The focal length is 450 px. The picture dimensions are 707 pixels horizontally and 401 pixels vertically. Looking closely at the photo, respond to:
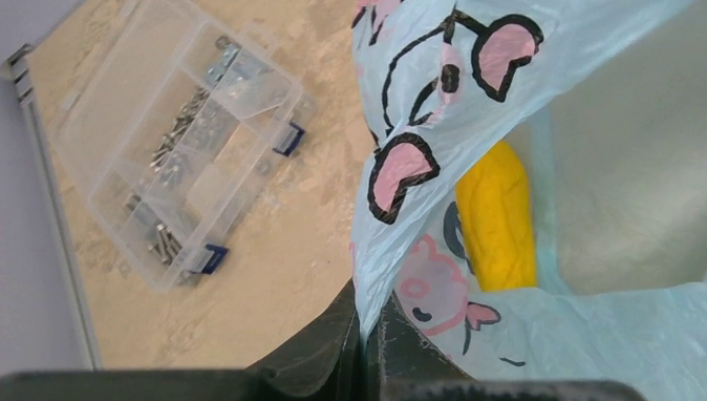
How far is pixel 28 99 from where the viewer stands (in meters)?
0.583

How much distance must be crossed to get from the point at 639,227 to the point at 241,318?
0.294m

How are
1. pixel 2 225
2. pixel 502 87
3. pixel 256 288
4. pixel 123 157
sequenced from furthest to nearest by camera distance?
1. pixel 2 225
2. pixel 123 157
3. pixel 256 288
4. pixel 502 87

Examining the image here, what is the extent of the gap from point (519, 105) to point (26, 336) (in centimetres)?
52.6

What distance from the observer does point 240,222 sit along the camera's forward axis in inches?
15.15

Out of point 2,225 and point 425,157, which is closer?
point 425,157

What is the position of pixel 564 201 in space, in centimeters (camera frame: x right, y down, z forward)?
(13.4, 0.0, 27.4)

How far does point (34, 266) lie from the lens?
1.660ft

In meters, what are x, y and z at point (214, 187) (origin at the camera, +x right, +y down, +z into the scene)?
(-0.118, -0.011, 0.399)

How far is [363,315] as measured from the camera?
10.4cm

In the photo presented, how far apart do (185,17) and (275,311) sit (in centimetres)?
30.1

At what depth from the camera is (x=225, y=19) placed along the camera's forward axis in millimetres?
439

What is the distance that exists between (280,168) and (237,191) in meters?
0.039

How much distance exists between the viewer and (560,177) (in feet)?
0.911

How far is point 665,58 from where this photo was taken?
0.863 ft

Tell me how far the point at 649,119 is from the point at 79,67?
556mm

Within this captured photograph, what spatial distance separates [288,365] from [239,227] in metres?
0.318

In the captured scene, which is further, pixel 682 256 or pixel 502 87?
pixel 682 256

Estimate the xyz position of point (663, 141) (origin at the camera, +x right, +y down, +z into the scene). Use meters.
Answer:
(0.187, -0.036, 0.254)

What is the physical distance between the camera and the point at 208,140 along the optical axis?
399 mm

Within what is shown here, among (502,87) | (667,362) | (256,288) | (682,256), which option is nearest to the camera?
(502,87)

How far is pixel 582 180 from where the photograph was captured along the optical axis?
0.272 m
